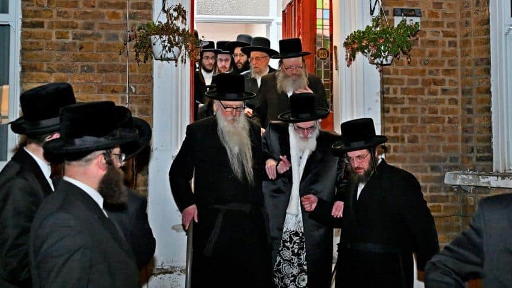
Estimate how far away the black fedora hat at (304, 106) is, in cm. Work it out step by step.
Endpoints: (279, 115), (329, 112)
True span ≈ 32.1 cm
Span in the image = √((329 - 279)² + (115 - 112)²) = 50 px
Focal length ≈ 730 px
Distance = focal length × true span / span in the image = 730 × 32.1 / 50 = 468.7 cm
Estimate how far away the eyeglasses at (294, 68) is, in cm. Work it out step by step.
Endpoints: (284, 69), (304, 69)
True span ≈ 15.1 cm
Span in the image = 304 - 284 = 20 px
Distance = focal length × true span / span in the image = 730 × 15.1 / 20 = 551.1 cm
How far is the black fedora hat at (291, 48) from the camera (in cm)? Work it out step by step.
Endpoints: (272, 58), (311, 53)
True span ≈ 29.5 cm
Span in the image = √((311 - 272)² + (58 - 53)²) = 39 px
Distance = focal length × true span / span in the image = 730 × 29.5 / 39 = 552.2 cm
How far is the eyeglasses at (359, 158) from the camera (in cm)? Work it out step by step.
Endpoints: (344, 158), (366, 157)
True span ≈ 12.9 cm
Span in the image = √((366 - 344)² + (158 - 157)²) = 22 px
Distance = focal length × true span / span in the image = 730 × 12.9 / 22 = 428.0 cm
